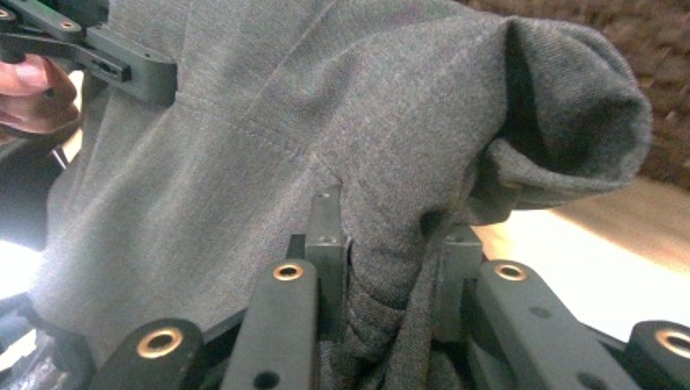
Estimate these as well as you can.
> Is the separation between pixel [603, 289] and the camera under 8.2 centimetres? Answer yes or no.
no
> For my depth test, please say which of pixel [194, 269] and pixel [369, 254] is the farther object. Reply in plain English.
Pixel [194, 269] is the more distant one.
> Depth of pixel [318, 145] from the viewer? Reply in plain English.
The depth is 11.9 centimetres.
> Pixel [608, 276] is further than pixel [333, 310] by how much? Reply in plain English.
by 6.7 centimetres
